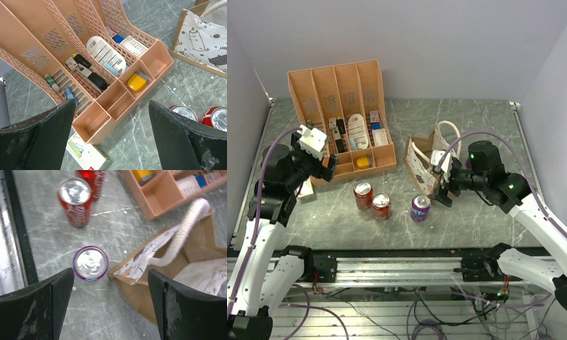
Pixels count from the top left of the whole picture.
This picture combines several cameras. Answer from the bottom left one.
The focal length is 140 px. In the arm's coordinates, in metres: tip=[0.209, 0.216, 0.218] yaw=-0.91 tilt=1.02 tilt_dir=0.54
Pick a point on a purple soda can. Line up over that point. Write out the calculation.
Purple soda can: pixel (90, 264)
Going straight down, the gripper lands at: (103, 270)
Offset right in the image ~ -0.023 m
Offset up in the image ~ 0.011 m
Image right, in the arm's axes = (cos(yaw), sin(yaw)) = (cos(-0.91), sin(-0.91)) = (0.614, -0.790)
Image up, in the arm's axes = (-sin(yaw), cos(yaw)) = (0.790, 0.614)
Move = offset right * image right + offset up * image up = -0.023 * (0.614, -0.790) + 0.011 * (0.790, 0.614) = (-0.005, 0.025) m
New position = tip + move = (0.209, 0.216) + (-0.005, 0.025) = (0.204, 0.241) m
Length of the move = sqrt((-0.005)**2 + 0.025**2) = 0.025 m
Lined up to begin with (within 0.02 m)? 0.025 >= 0.02, so no
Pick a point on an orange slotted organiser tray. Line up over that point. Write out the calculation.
Orange slotted organiser tray: pixel (159, 198)
Going straight down, the gripper lands at: (103, 270)
Offset right in the image ~ 0.170 m
Offset up in the image ~ 0.207 m
Image right, in the arm's axes = (cos(yaw), sin(yaw)) = (cos(-0.91), sin(-0.91)) = (0.614, -0.790)
Image up, in the arm's axes = (-sin(yaw), cos(yaw)) = (0.790, 0.614)
Move = offset right * image right + offset up * image up = 0.170 * (0.614, -0.790) + 0.207 * (0.790, 0.614) = (0.268, -0.007) m
New position = tip + move = (0.209, 0.216) + (0.268, -0.007) = (0.477, 0.209) m
Length of the move = sqrt(0.268**2 + (-0.007)**2) = 0.268 m
Lined up to begin with (within 0.02 m)? 0.268 >= 0.02, so no
